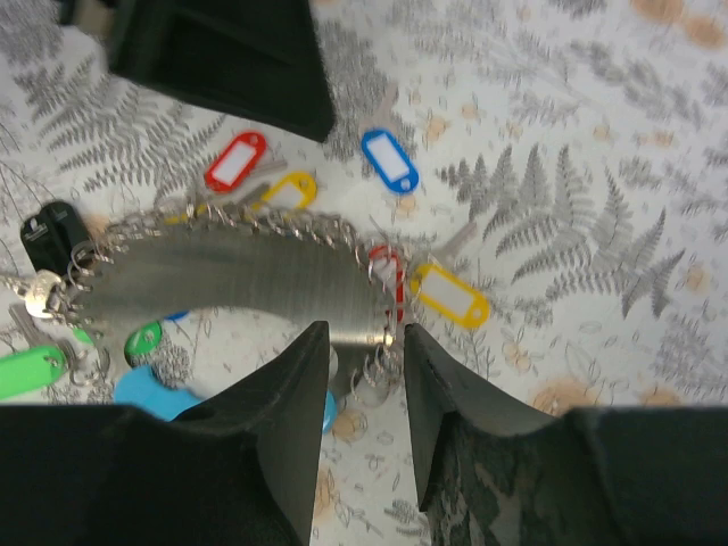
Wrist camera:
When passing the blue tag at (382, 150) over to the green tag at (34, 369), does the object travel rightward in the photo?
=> no
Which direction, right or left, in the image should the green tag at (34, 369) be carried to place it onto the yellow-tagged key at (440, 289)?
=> right
